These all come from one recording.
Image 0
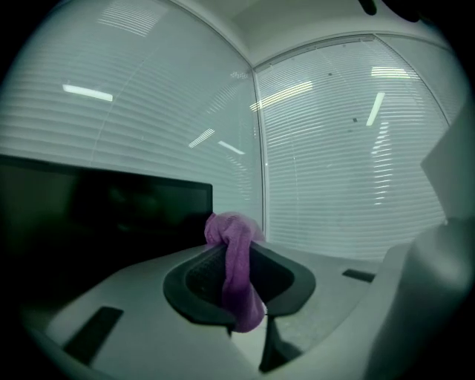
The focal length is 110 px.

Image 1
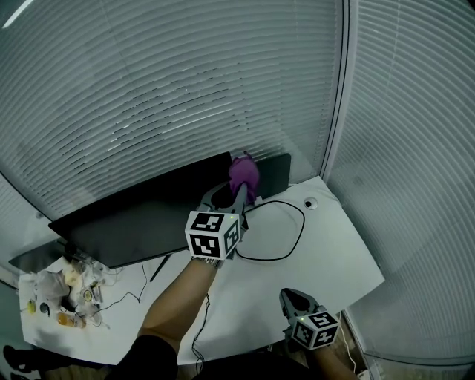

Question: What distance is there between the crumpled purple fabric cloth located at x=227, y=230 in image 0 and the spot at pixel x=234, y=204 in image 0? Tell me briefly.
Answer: I get 325 millimeters.

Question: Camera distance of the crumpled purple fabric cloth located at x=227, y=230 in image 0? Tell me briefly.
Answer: Estimated at 97 millimeters.

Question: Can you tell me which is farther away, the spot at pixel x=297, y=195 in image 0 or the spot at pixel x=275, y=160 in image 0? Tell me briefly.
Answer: Farther: the spot at pixel x=275, y=160 in image 0

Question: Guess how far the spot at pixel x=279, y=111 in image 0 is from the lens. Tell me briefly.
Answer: Roughly 588 millimeters.

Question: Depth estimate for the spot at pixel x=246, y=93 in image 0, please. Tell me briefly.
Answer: 586 millimeters, roughly.

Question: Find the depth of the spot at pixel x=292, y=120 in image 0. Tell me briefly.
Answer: 542 millimeters from the camera.

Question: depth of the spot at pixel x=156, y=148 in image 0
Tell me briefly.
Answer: About 218 millimeters from the camera.

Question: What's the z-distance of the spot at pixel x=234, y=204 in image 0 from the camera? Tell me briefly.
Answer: That's 421 millimeters.

